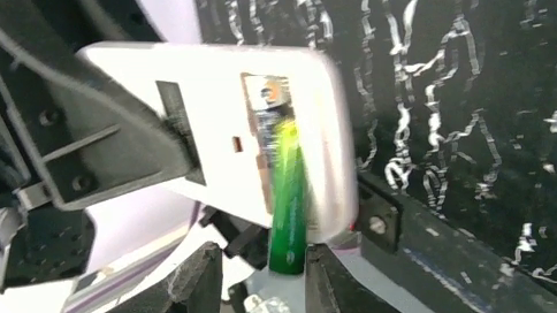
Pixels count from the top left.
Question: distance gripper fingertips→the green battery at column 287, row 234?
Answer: 0.7 in.

